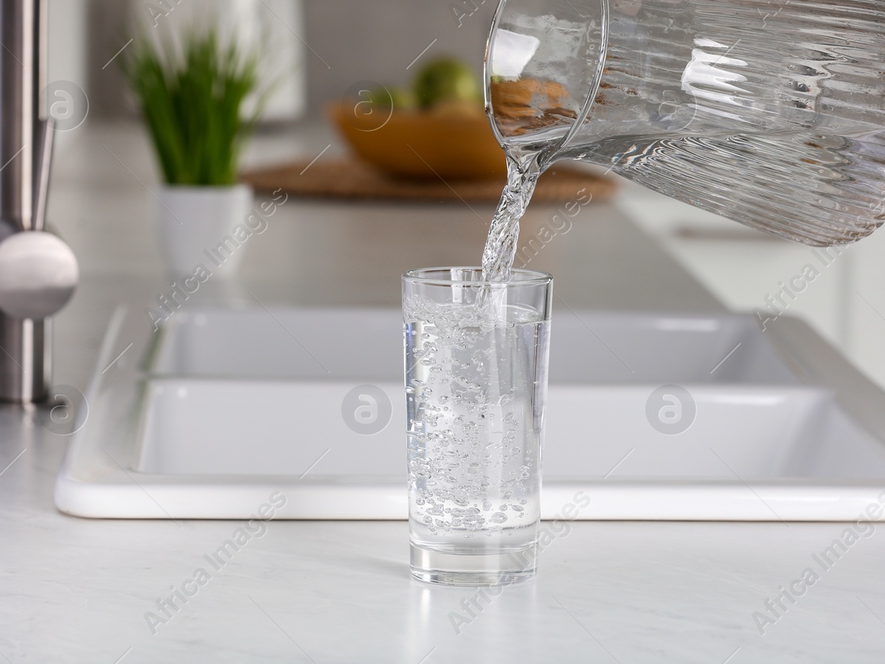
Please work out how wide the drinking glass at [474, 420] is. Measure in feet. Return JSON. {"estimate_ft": 0.2}
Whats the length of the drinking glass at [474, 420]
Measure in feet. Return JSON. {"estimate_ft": 0.5}
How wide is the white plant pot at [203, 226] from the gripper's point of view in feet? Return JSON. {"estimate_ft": 0.3}
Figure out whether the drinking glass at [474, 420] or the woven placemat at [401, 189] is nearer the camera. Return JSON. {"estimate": "drinking glass"}
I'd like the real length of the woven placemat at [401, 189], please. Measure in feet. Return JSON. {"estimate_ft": 1.3}
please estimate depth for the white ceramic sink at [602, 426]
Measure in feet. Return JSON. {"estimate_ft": 3.8}
